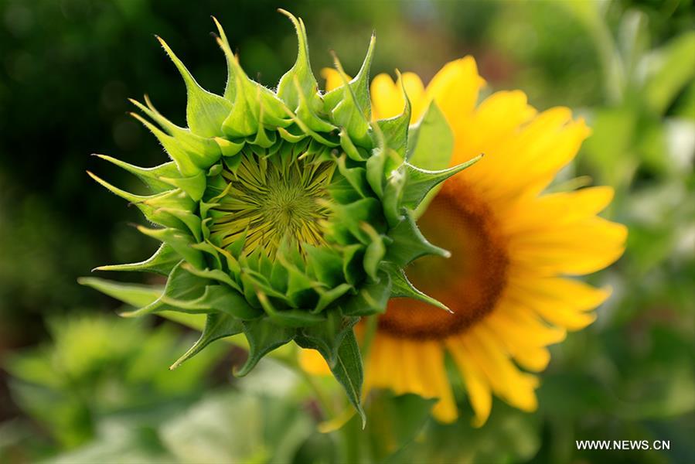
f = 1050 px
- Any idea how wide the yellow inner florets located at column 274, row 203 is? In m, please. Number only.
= 0.046
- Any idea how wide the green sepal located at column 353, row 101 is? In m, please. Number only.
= 0.016
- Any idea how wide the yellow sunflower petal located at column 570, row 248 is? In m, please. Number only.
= 0.022
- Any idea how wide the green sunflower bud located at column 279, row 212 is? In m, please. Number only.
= 0.117
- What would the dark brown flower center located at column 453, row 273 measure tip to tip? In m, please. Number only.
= 0.065
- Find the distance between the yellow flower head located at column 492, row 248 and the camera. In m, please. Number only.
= 0.457
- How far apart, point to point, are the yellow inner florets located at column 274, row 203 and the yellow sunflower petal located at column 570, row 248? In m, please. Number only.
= 0.150
